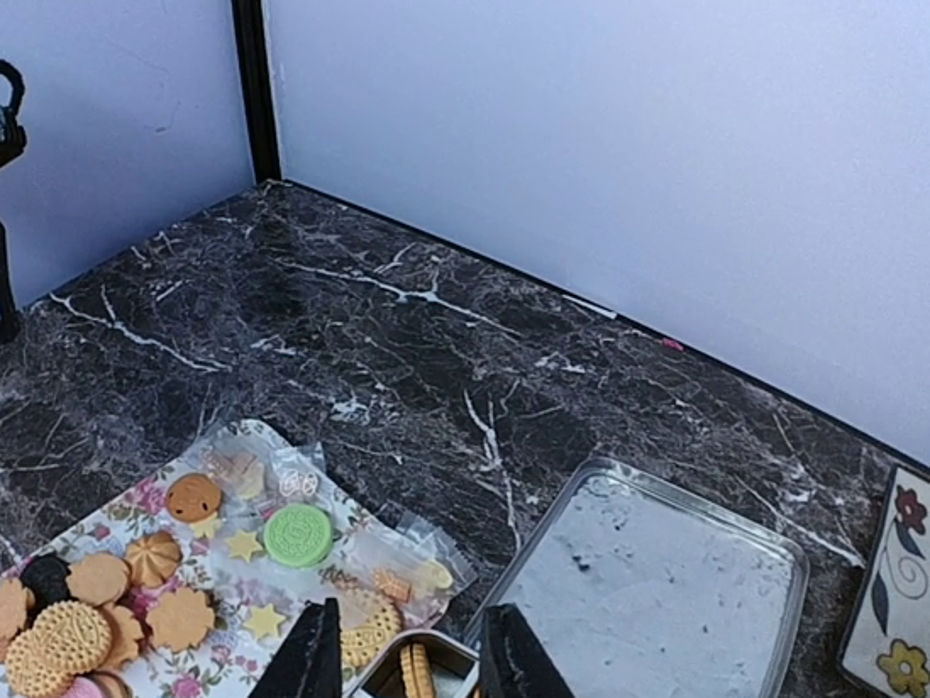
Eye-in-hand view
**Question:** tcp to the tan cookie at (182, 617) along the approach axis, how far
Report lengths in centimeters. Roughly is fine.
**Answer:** 13 centimetres

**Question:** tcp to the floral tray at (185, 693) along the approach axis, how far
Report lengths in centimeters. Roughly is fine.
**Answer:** 9 centimetres

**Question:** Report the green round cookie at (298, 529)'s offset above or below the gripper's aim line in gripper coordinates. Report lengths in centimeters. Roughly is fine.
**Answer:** 18 centimetres down

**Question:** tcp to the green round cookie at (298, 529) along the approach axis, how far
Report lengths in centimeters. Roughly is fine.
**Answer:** 20 centimetres

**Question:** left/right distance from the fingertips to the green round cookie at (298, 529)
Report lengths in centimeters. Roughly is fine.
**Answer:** 7 centimetres left

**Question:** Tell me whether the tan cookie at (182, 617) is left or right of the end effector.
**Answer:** left

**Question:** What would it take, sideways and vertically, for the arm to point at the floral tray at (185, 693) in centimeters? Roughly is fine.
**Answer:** 13 centimetres left and 21 centimetres down

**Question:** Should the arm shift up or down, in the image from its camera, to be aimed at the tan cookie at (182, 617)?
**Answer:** down

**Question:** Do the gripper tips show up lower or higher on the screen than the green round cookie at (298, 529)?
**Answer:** lower

